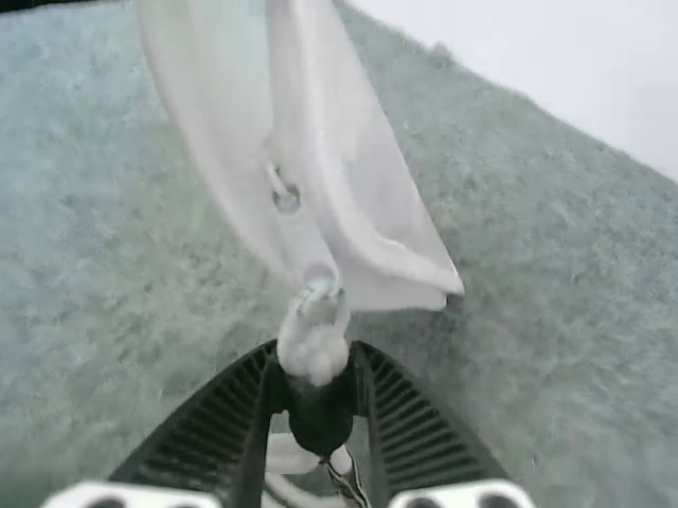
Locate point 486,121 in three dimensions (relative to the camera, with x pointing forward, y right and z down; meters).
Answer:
(0.384, 0.111, -0.107)

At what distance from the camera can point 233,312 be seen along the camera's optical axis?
235 mm

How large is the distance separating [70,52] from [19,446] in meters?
0.299

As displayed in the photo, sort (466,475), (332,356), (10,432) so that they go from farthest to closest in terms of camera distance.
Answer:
1. (10,432)
2. (332,356)
3. (466,475)

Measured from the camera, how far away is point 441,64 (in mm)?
435

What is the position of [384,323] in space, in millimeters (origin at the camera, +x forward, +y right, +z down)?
(240, 18, 35)

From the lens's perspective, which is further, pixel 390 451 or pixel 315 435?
pixel 315 435

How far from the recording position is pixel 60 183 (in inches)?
10.77

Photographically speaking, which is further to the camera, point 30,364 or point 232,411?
point 30,364

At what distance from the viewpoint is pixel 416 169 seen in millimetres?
328

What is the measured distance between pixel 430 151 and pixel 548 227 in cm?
9.7

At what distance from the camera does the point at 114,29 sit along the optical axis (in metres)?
0.393

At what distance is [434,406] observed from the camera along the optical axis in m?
0.099

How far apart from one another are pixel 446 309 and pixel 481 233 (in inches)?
2.71

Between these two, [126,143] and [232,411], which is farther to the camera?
[126,143]

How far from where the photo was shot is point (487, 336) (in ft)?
0.794

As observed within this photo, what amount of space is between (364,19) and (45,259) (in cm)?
37.5

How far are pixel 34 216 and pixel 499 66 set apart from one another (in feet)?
1.270

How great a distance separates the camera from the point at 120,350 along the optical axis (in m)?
0.216

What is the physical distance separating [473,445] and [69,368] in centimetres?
18.9

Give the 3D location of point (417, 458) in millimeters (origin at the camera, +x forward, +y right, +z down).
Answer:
(86, 12, 37)

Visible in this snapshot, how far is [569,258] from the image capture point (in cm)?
29.0

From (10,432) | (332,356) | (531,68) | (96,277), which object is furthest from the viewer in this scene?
(531,68)
